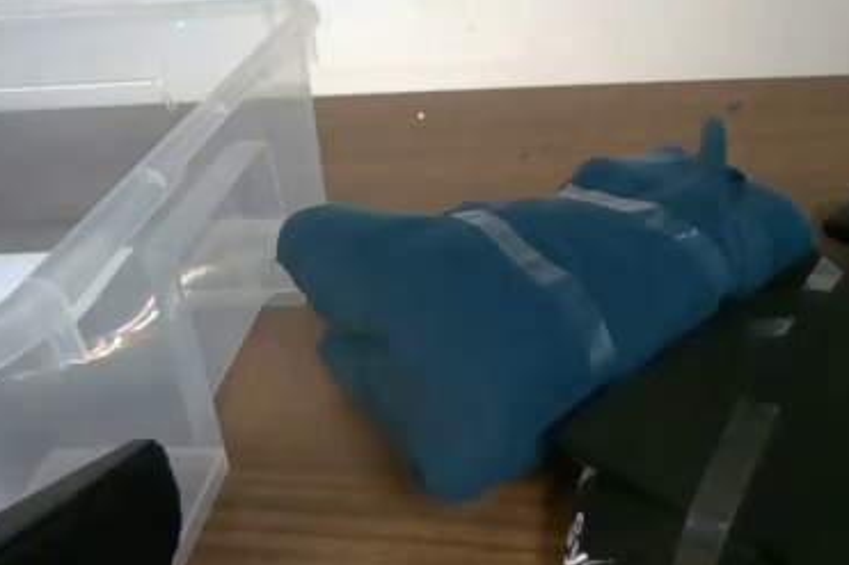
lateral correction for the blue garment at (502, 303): 0.010 meters to the left
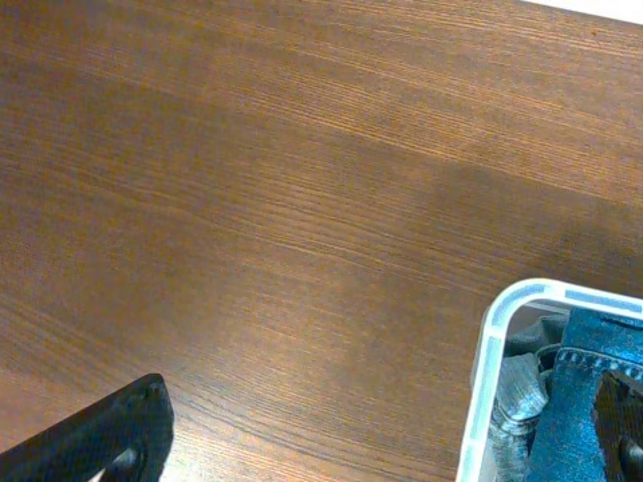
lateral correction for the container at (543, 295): 0.080 meters to the right
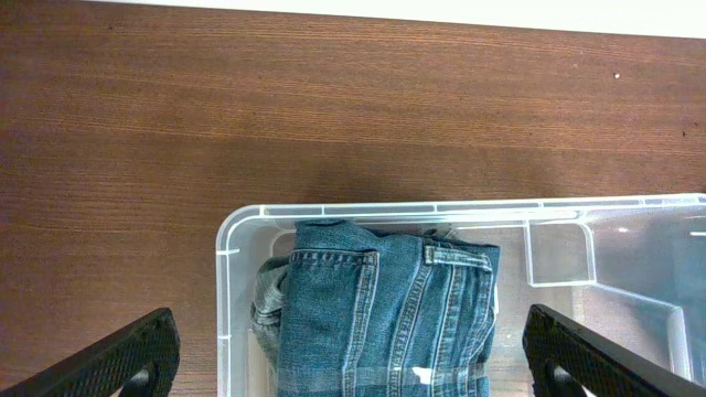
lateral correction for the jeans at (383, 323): 0.023 meters to the right
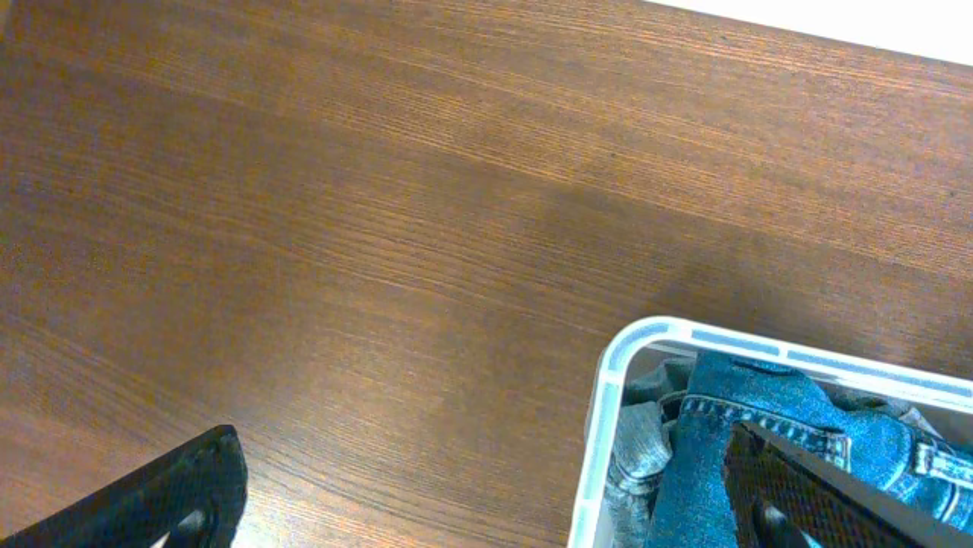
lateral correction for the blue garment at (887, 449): 0.187 meters to the right
